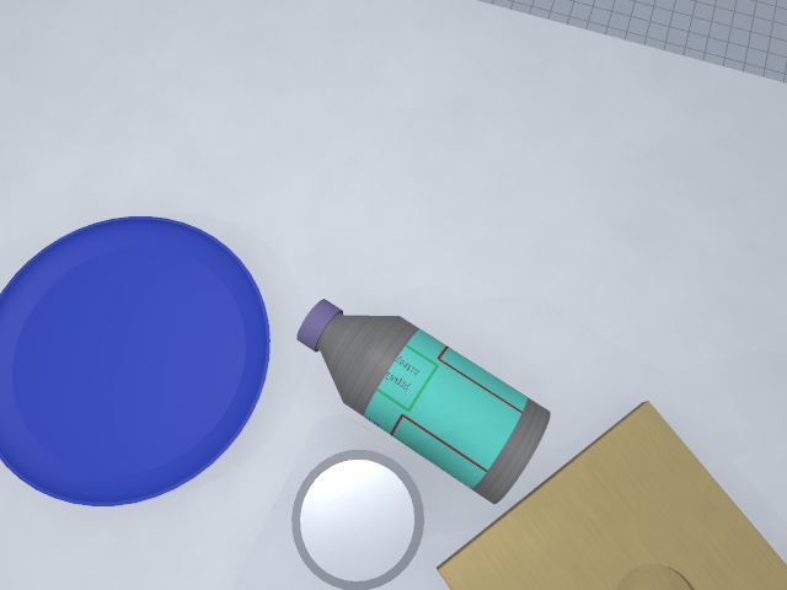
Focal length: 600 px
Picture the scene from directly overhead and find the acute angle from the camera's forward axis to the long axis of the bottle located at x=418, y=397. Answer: approx. 57 degrees
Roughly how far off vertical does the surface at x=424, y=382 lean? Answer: approx. 89 degrees
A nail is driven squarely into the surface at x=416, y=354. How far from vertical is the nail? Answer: approx. 23 degrees
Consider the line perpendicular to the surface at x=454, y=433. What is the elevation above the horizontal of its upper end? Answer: approx. 65 degrees
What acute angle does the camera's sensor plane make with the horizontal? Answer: approx. 17 degrees
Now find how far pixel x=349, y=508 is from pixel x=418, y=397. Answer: approx. 9.5 cm
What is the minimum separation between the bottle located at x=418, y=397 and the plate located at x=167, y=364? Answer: approx. 2.4 cm
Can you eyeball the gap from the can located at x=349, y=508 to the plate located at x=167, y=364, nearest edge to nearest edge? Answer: approx. 6.2 cm
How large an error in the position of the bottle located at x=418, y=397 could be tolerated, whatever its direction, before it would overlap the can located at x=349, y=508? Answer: approx. 1.3 cm
